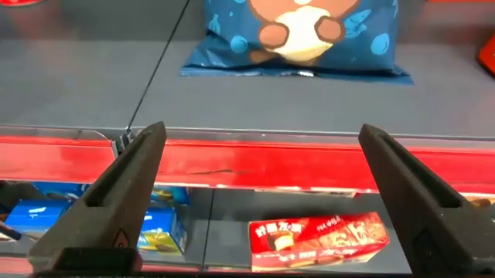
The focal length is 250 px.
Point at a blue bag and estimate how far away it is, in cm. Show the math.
Pixel: (308, 38)
Opposite edges: (203, 40), (394, 40)
Size in pixels = 394 - 203 = 191 px
True size: about 16.0 cm
Distance from the camera = focal length * true size / size in pixels = 250 * 16.0 / 191 = 20.9 cm
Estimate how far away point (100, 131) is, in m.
0.20
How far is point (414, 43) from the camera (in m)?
0.26
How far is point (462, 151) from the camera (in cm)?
17.9
